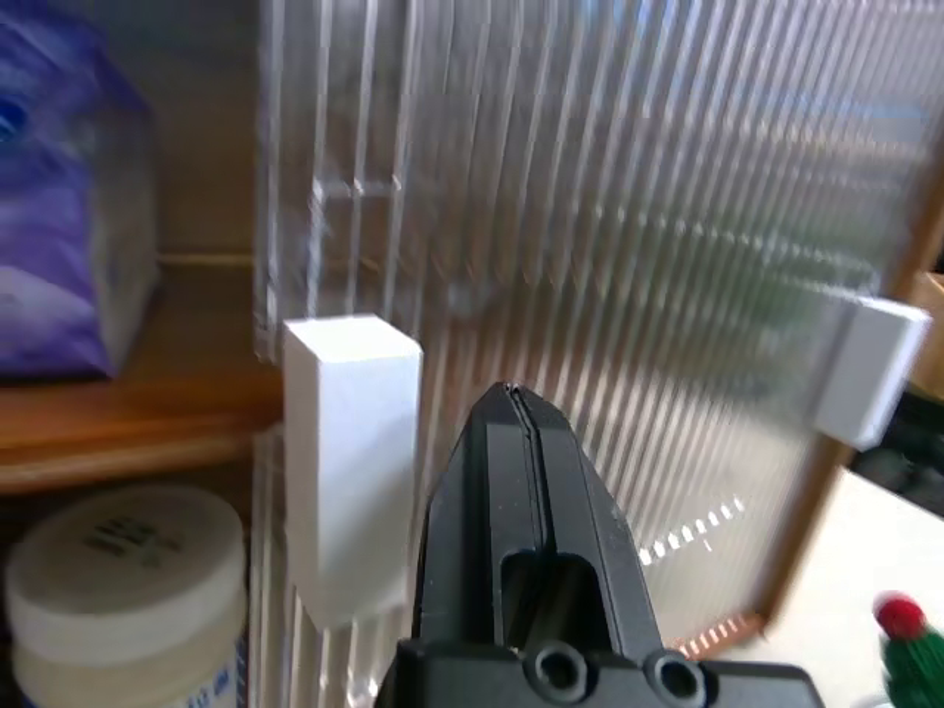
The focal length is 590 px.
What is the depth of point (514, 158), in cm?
12.9
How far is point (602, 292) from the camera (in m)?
0.160
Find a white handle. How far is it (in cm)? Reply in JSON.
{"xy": [350, 459], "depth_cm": 8.7}
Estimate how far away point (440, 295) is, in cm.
13.2
